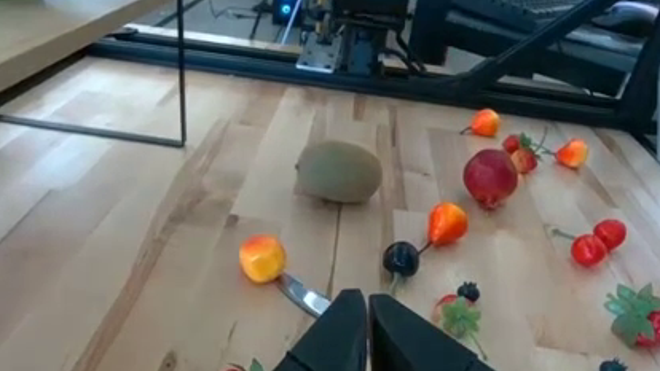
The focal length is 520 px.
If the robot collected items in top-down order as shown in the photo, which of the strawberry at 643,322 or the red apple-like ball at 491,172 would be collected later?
the strawberry

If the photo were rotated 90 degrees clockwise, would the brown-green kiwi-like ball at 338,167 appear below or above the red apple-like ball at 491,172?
above

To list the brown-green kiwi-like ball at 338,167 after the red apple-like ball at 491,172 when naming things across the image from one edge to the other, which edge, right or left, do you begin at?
right

